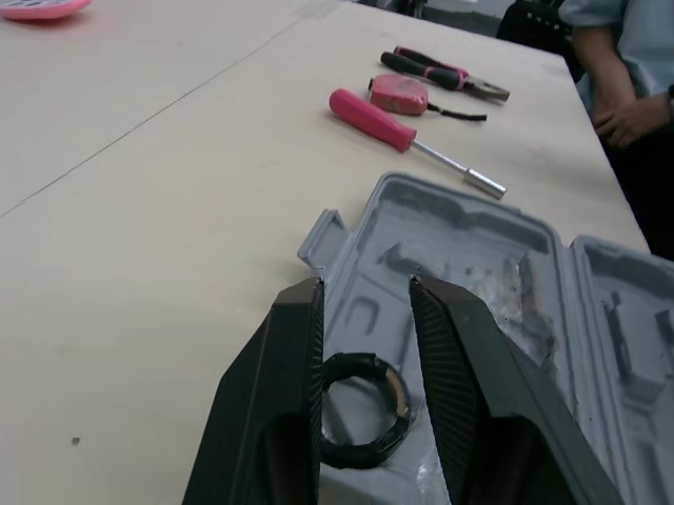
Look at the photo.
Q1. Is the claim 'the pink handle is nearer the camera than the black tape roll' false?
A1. yes

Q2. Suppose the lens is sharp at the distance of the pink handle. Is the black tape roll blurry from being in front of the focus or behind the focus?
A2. in front of the focus

